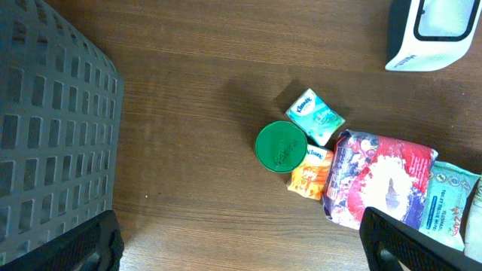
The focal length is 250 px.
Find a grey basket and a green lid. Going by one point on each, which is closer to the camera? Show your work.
Grey basket: pixel (62, 82), depth ≈ 24.1 cm
Green lid: pixel (282, 144), depth ≈ 31.0 cm
Comparison: 24.1 < 31.0
Closer: grey basket
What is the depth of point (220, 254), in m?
0.39
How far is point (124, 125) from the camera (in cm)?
40.2
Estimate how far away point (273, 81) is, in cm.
39.7
